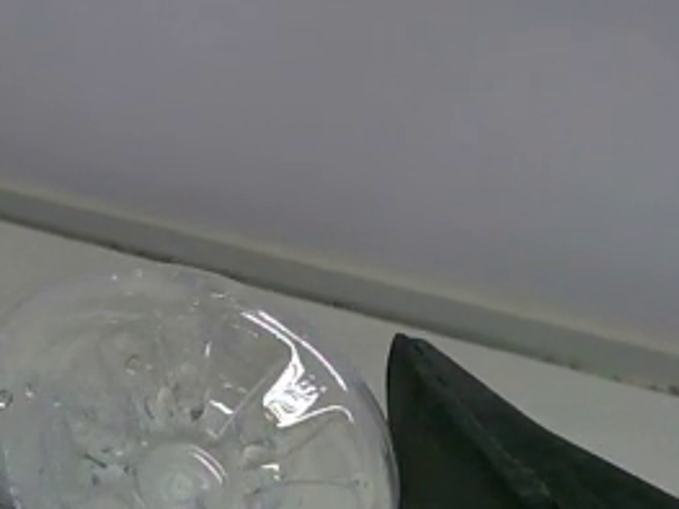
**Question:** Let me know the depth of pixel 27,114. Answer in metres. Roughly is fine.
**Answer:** 0.68

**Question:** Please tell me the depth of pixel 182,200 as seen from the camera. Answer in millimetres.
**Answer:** 689

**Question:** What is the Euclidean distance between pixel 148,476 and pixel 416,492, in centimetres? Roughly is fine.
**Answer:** 4

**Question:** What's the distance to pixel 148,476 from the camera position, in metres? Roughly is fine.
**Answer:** 0.14

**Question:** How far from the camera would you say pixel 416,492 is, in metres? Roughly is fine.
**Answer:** 0.13

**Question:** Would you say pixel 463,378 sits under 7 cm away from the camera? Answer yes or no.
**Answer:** No

